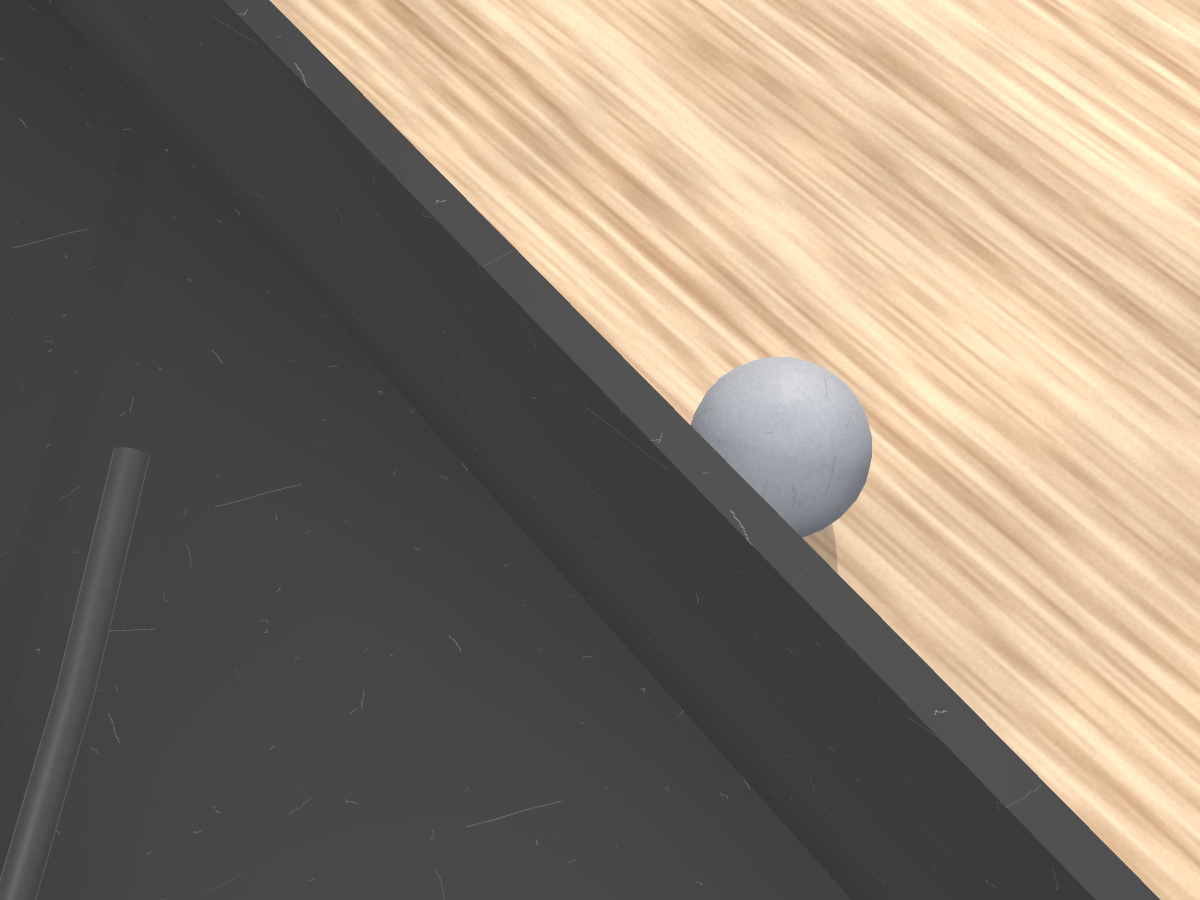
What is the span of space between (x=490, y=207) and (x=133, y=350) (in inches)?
3.24

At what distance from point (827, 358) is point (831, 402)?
41mm

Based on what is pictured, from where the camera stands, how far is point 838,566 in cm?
27.8

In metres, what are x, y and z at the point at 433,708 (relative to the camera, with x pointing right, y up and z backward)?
(-0.031, -0.048, -0.270)

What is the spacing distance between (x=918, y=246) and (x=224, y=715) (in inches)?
6.67

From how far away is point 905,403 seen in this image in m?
0.291

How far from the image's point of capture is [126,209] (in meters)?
0.323

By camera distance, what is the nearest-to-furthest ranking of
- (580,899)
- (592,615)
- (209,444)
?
(580,899) < (592,615) < (209,444)

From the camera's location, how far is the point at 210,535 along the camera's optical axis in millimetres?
288

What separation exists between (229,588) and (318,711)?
1.25 inches

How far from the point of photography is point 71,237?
322mm

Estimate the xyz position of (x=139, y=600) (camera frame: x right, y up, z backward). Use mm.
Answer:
(-90, -29, -284)

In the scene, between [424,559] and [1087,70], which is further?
[1087,70]

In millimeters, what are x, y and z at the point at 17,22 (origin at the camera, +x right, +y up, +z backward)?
(-140, 103, -349)

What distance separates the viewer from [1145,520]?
0.277m

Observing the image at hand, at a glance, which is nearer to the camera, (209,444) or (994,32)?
(209,444)

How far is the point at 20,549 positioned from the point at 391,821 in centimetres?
9.6

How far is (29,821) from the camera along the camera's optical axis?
23.1 cm

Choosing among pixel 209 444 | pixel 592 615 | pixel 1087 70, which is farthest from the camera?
pixel 1087 70

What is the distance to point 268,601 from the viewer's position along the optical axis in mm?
281

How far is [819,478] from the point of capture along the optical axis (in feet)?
0.837

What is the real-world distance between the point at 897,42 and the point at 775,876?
187 mm
